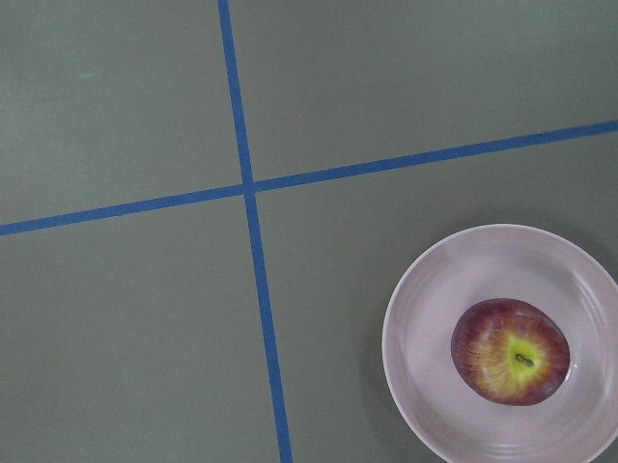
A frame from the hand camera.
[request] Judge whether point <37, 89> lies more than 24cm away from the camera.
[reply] Yes
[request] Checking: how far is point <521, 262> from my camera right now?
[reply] Somewhere near 38.1cm.
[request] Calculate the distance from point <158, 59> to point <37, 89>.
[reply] Straight line: 12.8cm.
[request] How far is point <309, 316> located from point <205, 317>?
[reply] I'd say 9.4cm.
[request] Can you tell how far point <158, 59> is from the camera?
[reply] Roughly 44.5cm.
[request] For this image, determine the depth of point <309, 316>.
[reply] That's 39.7cm.
